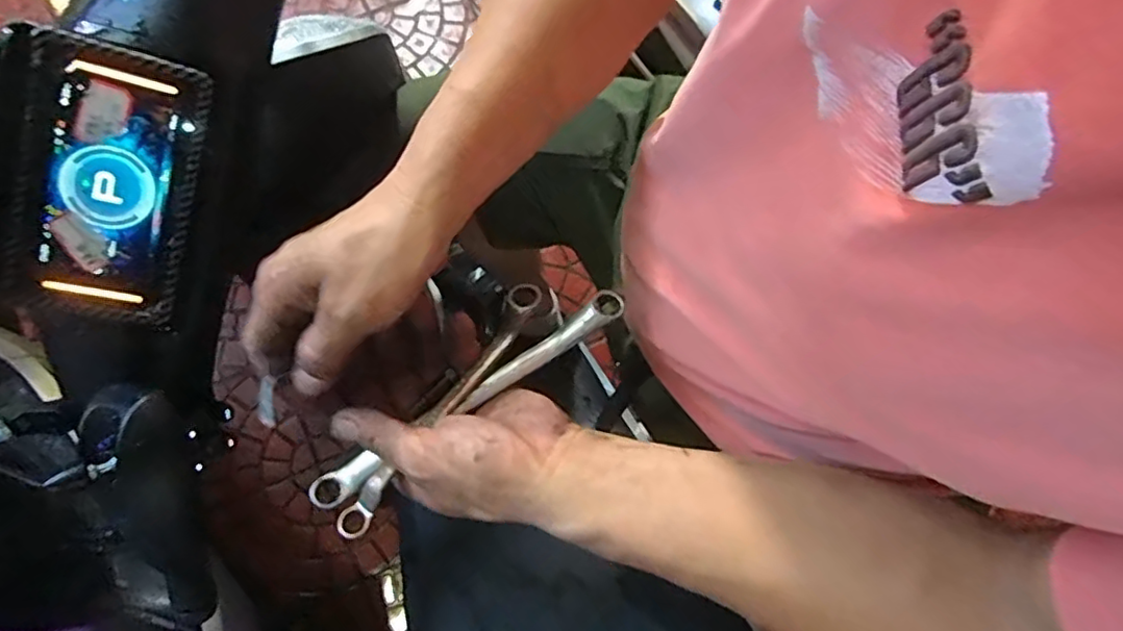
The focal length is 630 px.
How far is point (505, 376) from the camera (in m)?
0.395
